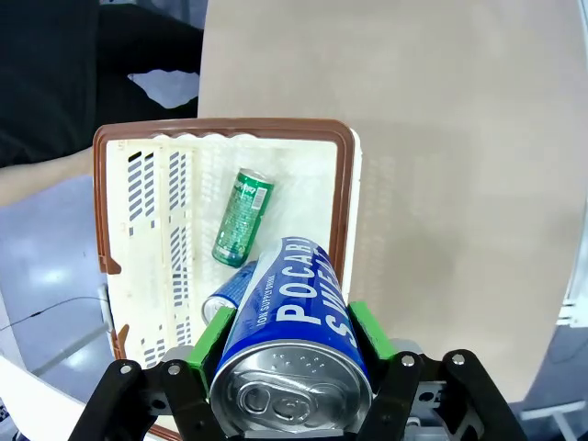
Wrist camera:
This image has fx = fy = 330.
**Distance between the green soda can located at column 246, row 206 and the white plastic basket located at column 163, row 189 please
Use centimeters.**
11.2 cm

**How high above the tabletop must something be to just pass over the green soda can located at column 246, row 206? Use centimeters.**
5.1 cm

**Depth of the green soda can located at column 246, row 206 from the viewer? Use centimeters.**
42.6 cm

